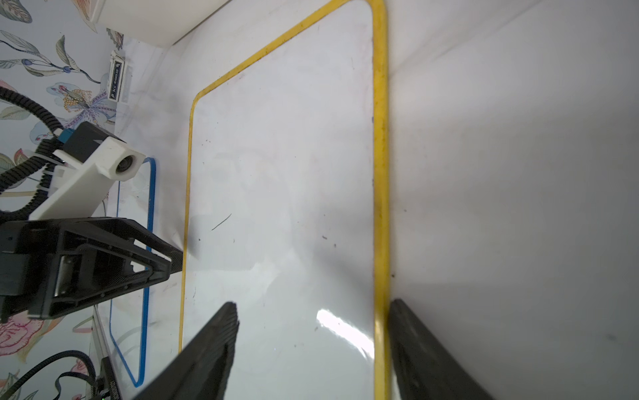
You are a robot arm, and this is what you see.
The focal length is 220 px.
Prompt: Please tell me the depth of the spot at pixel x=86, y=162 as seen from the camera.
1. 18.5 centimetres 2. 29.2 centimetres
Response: 1

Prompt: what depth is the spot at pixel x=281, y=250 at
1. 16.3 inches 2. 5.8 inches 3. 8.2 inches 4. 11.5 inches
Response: 2

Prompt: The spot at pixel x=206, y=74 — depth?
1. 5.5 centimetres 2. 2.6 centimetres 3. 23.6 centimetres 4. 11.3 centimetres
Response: 3

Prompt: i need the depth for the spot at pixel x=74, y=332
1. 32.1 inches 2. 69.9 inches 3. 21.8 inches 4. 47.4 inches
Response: 3

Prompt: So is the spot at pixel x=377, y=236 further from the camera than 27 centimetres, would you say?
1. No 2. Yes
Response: 1

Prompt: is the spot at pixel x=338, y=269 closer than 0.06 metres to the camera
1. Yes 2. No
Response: 2

